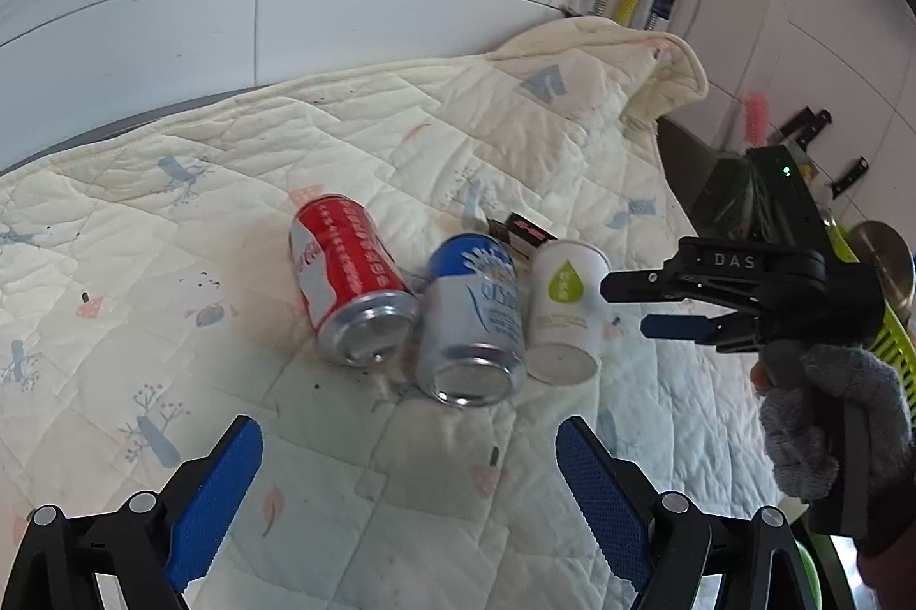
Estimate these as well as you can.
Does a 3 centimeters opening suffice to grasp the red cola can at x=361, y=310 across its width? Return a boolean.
false
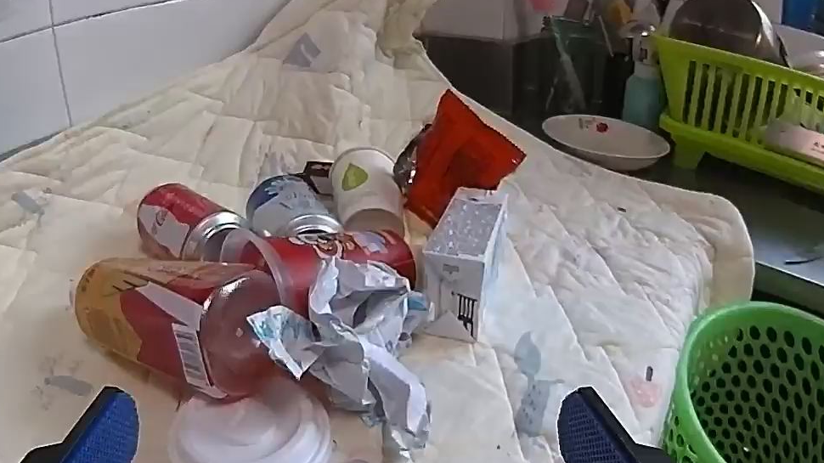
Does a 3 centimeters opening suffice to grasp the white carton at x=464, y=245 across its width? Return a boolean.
false
